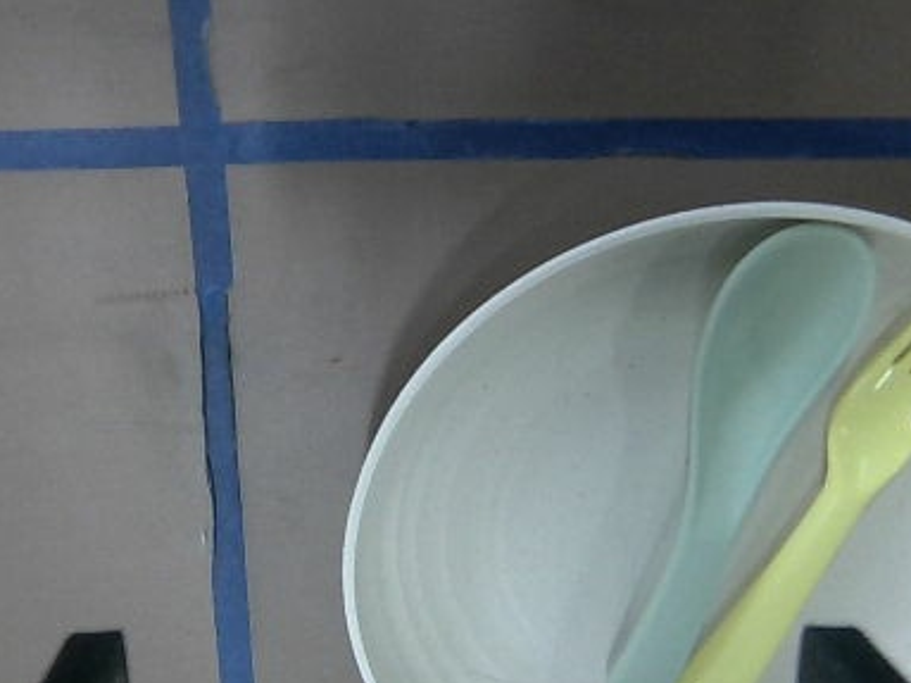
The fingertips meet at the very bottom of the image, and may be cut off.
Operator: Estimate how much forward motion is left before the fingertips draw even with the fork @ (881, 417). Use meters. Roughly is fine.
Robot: ~0.13 m
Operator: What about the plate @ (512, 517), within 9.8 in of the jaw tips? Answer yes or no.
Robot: yes
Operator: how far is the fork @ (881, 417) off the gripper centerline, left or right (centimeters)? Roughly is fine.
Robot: right: 11 cm
